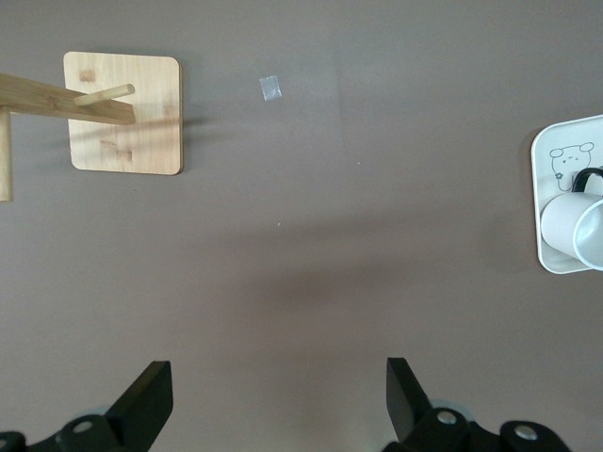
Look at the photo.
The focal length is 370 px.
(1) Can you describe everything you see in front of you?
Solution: A wooden stand with a square base and pegs is at the upper left, and a white mug with a black handle sits on a white tray with an animal drawing at the right edge. A small pale square lies on the plain greyish surface near the top. Two black gripper fingers reach in from the bottom corners.
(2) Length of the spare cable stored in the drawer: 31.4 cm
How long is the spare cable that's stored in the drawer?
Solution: 31.4 cm
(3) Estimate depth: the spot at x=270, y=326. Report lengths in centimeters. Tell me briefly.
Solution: Roughly 57.9 centimetres.
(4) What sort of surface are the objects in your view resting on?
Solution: A plain, smooth, grey-brown surface
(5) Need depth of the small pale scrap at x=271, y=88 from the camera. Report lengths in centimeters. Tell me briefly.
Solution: 50.4 centimetres or so.
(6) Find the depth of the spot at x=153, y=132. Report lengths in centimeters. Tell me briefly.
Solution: 51.5 centimetres.
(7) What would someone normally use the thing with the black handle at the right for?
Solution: Holding drinks
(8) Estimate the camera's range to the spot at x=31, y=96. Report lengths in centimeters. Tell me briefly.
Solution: I'd say 32.5 centimetres.
